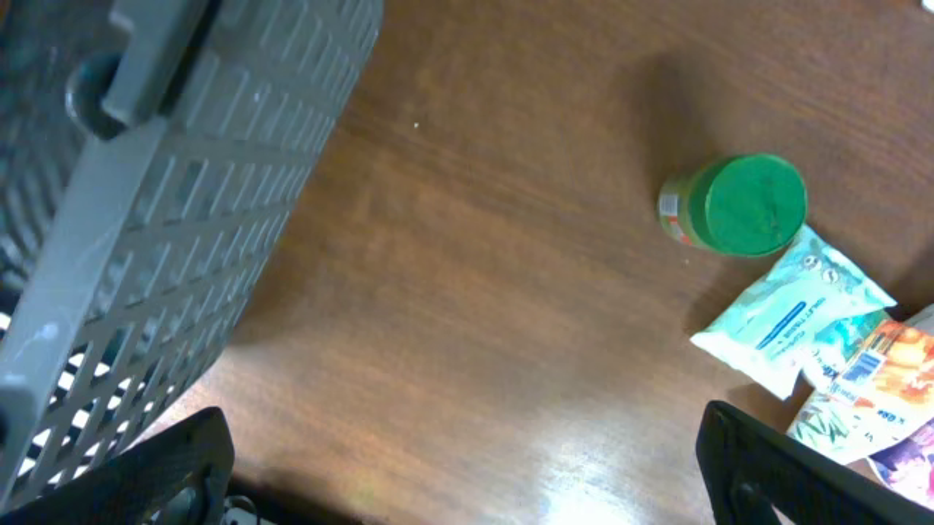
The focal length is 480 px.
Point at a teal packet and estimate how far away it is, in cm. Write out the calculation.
Location: (815, 290)
Edges: (742, 371), (852, 263)
Span in the image = sqrt((852 - 742)^2 + (371 - 263)^2) = 154 px
Physical span ≈ 11.5 cm
Depth = focal length * physical span / span in the image = 480 * 11.5 / 154 = 35.8 cm
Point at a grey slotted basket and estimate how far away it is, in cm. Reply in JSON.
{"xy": [172, 212], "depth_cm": 17.4}
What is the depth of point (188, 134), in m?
0.154
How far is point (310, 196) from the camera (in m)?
0.383
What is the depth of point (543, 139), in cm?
37.6
